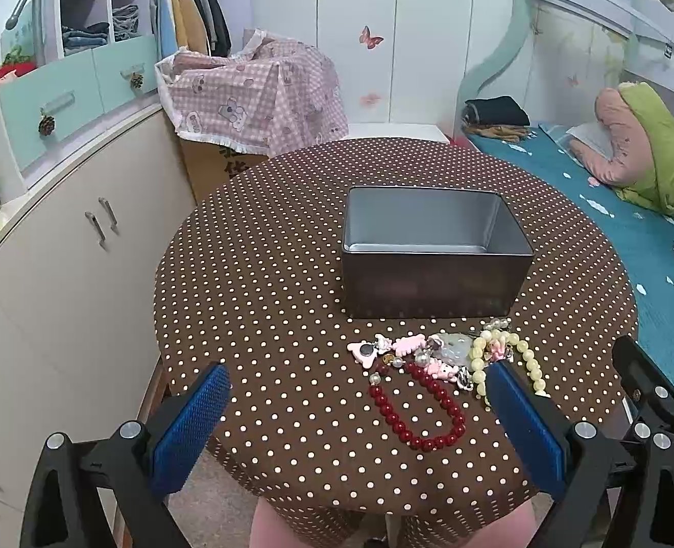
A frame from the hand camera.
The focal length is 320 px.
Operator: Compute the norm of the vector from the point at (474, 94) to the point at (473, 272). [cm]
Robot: roughly 172.9 cm
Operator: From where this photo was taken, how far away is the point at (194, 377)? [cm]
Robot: Roughly 22.0 cm from the viewpoint.
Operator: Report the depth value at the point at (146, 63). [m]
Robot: 0.829 m, roughly.
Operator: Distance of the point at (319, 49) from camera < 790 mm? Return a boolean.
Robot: false
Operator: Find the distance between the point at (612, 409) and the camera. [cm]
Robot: The depth is 16.1 cm.
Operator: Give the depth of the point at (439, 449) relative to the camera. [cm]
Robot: Roughly 17.2 cm from the viewpoint.
